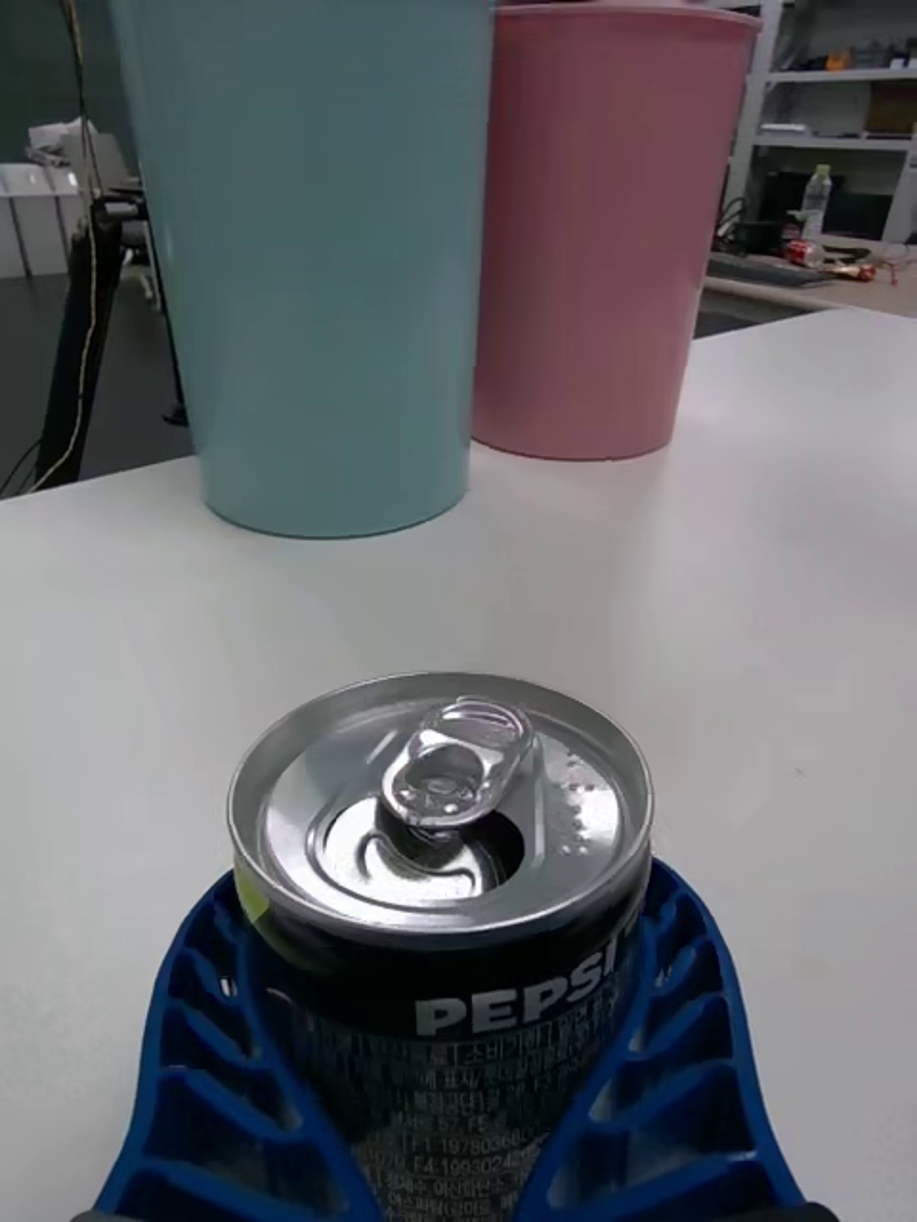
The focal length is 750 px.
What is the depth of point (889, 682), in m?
0.28
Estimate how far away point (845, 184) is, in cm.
616.0
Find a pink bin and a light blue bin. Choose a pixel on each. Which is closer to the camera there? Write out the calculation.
Pink bin: at (606, 163), depth ≈ 37.2 cm
Light blue bin: at (316, 218), depth ≈ 28.8 cm
Depths: 28.8 < 37.2
Closer: light blue bin
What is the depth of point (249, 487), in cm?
36.3
